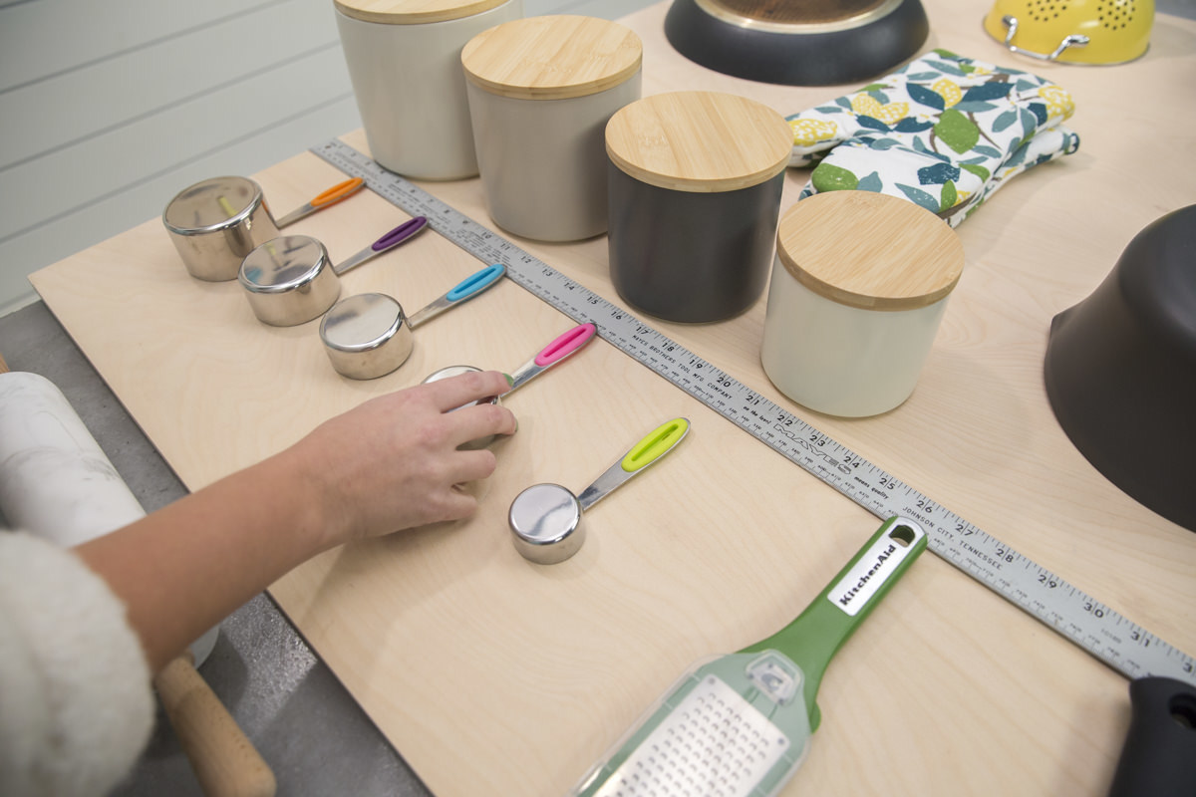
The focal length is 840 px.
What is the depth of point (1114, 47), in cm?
79.7
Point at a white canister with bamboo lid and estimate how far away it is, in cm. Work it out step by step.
Location: (856, 301)
Edges: (818, 411), (890, 196)
Size in the image = sqrt((890 - 818)**2 + (411 - 196)**2) = 227 px
Physical size ~ 13.0 cm
Distance from the camera = focal length * physical size / size in the image = 840 * 13.0 / 227 = 48.1 cm
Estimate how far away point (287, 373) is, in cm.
55.4
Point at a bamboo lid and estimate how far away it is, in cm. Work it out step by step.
Location: (551, 56)
Edges: (460, 61), (642, 52)
Size in the image = sqrt((642 - 460)**2 + (61 - 52)**2) = 182 px
Physical size ~ 12.7 cm
Distance from the camera = focal length * physical size / size in the image = 840 * 12.7 / 182 = 58.6 cm
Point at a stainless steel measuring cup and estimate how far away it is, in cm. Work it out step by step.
Location: (231, 222)
Edges: (171, 239), (363, 184)
Size in the image = sqrt((363 - 171)**2 + (239 - 184)**2) = 200 px
Physical size ~ 14.4 cm
Distance from the camera = focal length * physical size / size in the image = 840 * 14.4 / 200 = 60.5 cm
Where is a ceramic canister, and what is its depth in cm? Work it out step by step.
Location: (694, 203)
Edges: (680, 321), (708, 94)
Size in the image = sqrt((708 - 680)**2 + (321 - 94)**2) = 229 px
Physical size ~ 14.5 cm
Distance from the camera = focal length * physical size / size in the image = 840 * 14.5 / 229 = 53.2 cm
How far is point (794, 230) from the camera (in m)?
0.49
